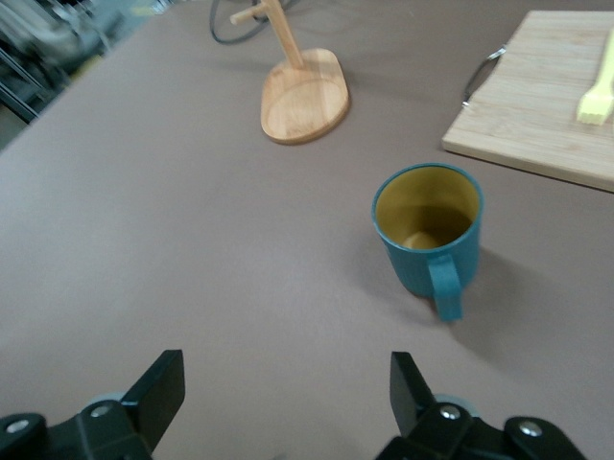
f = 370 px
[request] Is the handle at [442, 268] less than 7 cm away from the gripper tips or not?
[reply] No
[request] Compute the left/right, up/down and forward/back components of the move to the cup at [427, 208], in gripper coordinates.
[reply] Right 11.8 cm; up 7.0 cm; forward 18.5 cm
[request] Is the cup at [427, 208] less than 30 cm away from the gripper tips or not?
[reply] Yes
